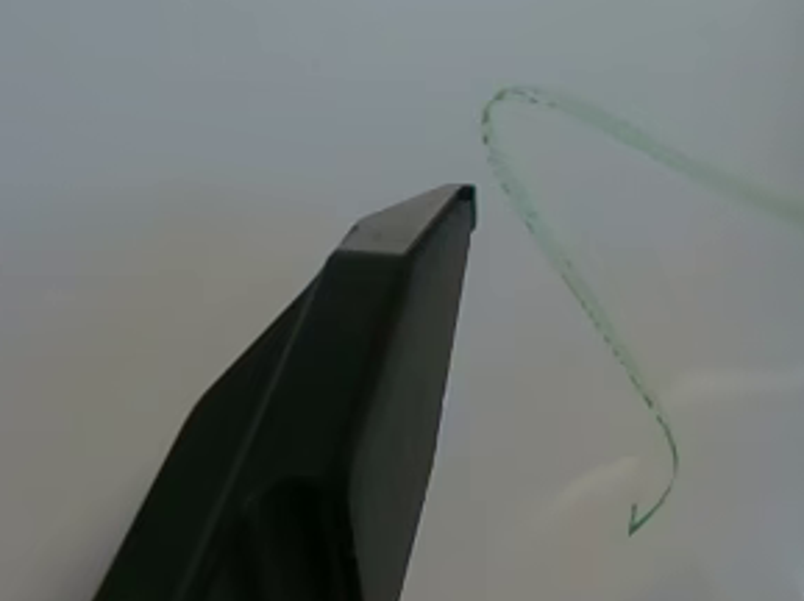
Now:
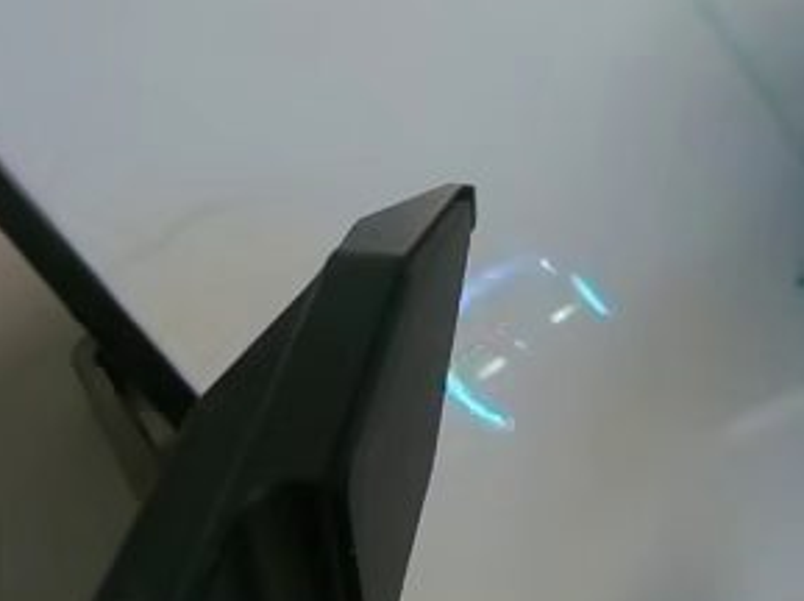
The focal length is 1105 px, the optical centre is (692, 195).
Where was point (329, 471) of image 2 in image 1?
on the gripper
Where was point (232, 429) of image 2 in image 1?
on the gripper
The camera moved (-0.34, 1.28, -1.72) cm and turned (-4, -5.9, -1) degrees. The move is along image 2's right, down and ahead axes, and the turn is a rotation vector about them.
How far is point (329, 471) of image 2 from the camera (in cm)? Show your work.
In image 1: it moves with the camera, so can't triangulate
Depth ~ 7.8 cm
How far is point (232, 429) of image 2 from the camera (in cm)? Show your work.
In image 1: it moves with the camera, so can't triangulate
Depth ~ 8.1 cm
